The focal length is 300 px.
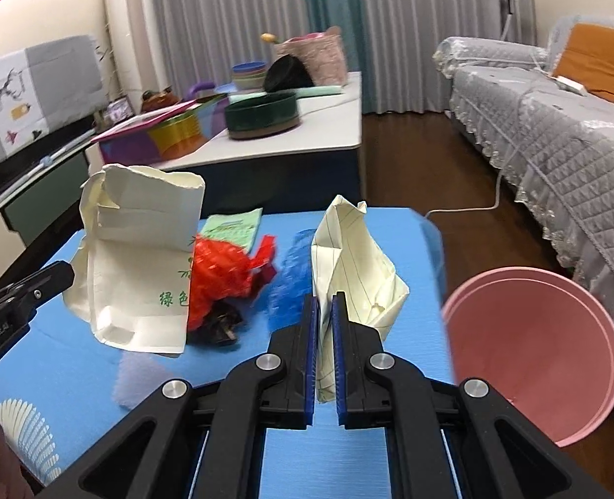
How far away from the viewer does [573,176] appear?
479 millimetres

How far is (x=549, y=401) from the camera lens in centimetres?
30.3

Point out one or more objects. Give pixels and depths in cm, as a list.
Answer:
- pink bin (536, 341): 34.3 cm
- folded lined sheet (353, 272): 12.3 cm

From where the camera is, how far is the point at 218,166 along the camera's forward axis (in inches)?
17.41

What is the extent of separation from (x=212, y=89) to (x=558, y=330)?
112.0cm

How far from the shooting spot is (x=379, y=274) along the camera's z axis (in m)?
0.129

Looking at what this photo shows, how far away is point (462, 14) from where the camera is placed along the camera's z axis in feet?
4.707

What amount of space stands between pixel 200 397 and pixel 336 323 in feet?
0.159

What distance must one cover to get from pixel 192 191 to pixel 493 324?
1.338 feet

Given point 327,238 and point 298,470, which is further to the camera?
point 298,470

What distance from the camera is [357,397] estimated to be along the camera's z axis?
2.63 inches

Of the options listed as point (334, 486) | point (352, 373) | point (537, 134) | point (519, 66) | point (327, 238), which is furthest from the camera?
point (519, 66)

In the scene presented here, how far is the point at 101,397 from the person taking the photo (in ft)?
0.789

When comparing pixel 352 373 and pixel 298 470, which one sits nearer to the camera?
pixel 352 373

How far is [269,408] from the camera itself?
0.064 meters

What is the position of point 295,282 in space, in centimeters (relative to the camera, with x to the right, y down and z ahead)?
(-1.0, 2.8, 26.2)

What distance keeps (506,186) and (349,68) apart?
1.382 metres

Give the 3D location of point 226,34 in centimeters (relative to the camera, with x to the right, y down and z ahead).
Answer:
(-62.3, -157.9, 178.4)
